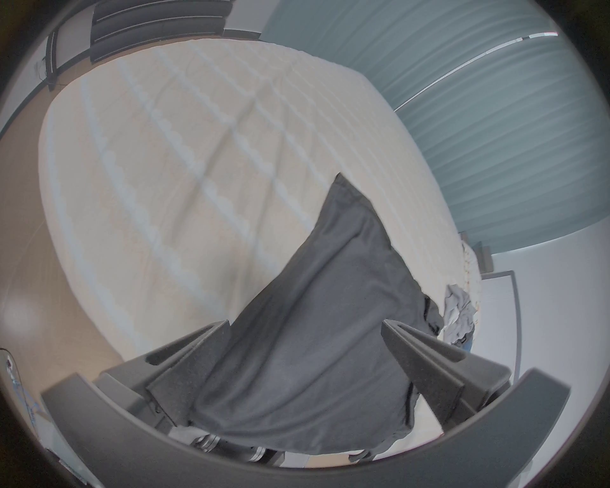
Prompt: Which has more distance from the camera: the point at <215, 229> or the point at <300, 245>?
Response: Between the point at <300, 245> and the point at <215, 229>, the object deeper in the scene is the point at <300, 245>.

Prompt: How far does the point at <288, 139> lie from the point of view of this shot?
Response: The camera is separated from the point at <288, 139> by 9.2 inches.

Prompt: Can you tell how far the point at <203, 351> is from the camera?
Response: From the lens, the point at <203, 351> is about 2.5 inches away.

